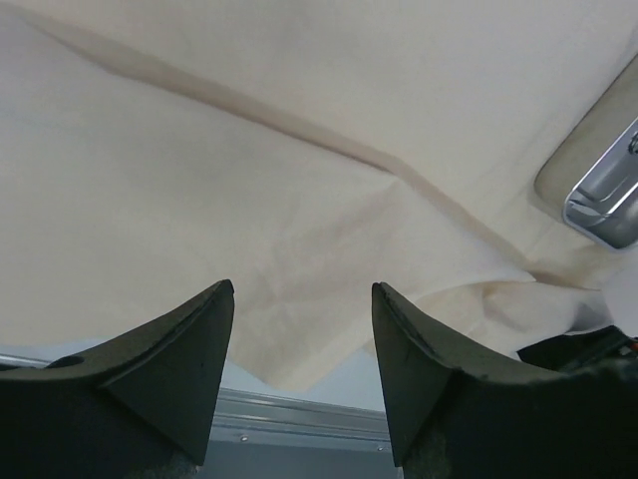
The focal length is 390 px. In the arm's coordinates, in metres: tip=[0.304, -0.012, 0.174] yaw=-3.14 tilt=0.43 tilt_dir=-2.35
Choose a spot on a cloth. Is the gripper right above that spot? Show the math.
Cloth: at (248, 150)
Going straight down, the gripper lands at: (245, 149)
Offset right in the picture: about 0.002 m
Offset up in the picture: about -0.001 m
Picture right, in the arm's axes = (cos(yaw), sin(yaw)) = (cos(-3.14), sin(-3.14)) = (-1.000, -0.002)
Picture up, in the arm's axes = (-sin(yaw), cos(yaw)) = (0.002, -1.000)
Move = offset right * picture right + offset up * picture up = 0.002 * (-1.000, -0.002) + (-0.001) * (0.002, -1.000) = (-0.002, 0.001) m
Target = tip + move = (0.304, -0.012) + (-0.002, 0.001) = (0.302, -0.011) m
Length of the move = sqrt((-0.002)^2 + 0.001^2) = 0.002 m
Lined up (within 0.02 m)? 0.002 < 0.02, so yes
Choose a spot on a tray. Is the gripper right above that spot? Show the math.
Tray: at (600, 205)
Going straight down, the gripper lands at: (245, 149)
Offset right in the picture: about 0.374 m
Offset up in the picture: about -0.101 m
Picture right, in the arm's axes = (cos(yaw), sin(yaw)) = (cos(-3.14), sin(-3.14)) = (-1.000, -0.002)
Picture up, in the arm's axes = (-sin(yaw), cos(yaw)) = (0.002, -1.000)
Move = offset right * picture right + offset up * picture up = 0.374 * (-1.000, -0.002) + (-0.101) * (0.002, -1.000) = (-0.374, 0.100) m
Target = tip + move = (0.304, -0.012) + (-0.374, 0.100) = (-0.070, 0.088) m
Length of the move = sqrt((-0.374)^2 + 0.100^2) = 0.387 m
Lined up (within 0.02 m)? 0.387 >= 0.02, so no
